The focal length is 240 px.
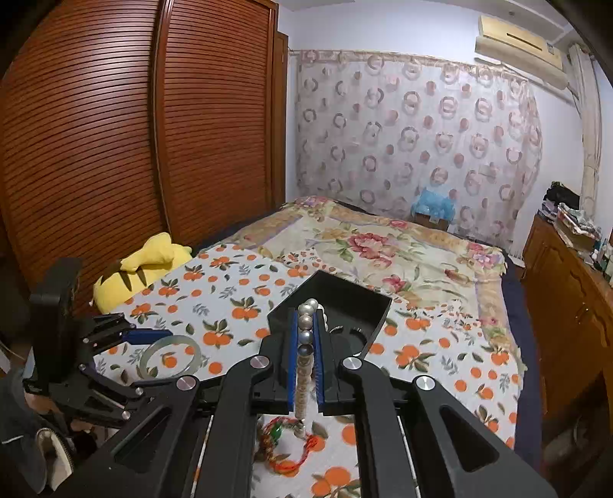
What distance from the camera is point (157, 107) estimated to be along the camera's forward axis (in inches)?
24.96

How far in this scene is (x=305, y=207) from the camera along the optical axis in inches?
57.84

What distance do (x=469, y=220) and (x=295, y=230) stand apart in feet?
5.076

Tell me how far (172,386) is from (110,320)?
0.219m

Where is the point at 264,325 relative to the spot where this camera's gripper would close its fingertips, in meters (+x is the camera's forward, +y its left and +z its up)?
(0.225, 0.064, -0.068)

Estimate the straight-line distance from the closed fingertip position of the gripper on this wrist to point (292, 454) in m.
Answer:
0.187

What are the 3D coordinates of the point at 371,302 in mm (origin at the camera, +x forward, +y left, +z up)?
(343, -99, -66)

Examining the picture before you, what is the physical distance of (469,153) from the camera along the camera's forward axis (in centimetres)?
145.6

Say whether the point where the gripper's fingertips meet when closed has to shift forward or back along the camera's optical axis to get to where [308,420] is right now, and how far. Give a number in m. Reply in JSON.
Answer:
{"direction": "forward", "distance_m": 0.099}

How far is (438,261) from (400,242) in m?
0.235

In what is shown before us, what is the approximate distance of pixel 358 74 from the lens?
1580 millimetres

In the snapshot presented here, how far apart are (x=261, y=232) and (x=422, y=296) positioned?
77.4cm

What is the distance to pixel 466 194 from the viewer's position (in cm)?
161.7

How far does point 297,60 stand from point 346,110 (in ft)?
2.566

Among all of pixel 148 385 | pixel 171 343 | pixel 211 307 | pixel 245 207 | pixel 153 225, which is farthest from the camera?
pixel 245 207

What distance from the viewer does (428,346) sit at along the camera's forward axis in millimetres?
310

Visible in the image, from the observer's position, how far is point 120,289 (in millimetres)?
529

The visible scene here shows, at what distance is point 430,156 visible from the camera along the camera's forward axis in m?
1.661

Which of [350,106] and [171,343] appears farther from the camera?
[350,106]

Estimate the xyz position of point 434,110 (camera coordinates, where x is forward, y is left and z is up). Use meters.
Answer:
(1.445, -1.062, 1.213)

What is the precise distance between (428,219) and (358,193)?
28.67 inches

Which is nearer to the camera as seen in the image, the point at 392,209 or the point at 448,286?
the point at 448,286

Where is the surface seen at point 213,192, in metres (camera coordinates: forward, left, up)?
(1.063, 0.448, 0.320)

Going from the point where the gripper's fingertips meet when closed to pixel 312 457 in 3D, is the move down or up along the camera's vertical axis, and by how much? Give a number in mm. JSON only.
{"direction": "down", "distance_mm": 178}

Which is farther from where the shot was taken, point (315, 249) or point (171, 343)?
point (315, 249)

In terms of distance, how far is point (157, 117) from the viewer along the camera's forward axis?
65.5 centimetres

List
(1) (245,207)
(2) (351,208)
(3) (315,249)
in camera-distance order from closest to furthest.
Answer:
(3) (315,249) → (1) (245,207) → (2) (351,208)
